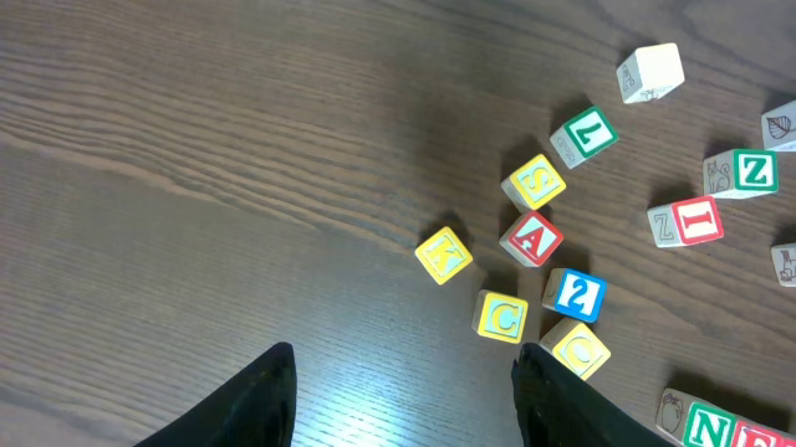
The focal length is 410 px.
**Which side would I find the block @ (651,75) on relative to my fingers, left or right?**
Right

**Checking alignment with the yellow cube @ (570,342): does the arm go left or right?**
Right

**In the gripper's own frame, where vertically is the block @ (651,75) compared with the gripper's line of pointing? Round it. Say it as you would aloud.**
Up: four centimetres

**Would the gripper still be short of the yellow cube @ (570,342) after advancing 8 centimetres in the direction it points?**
Yes

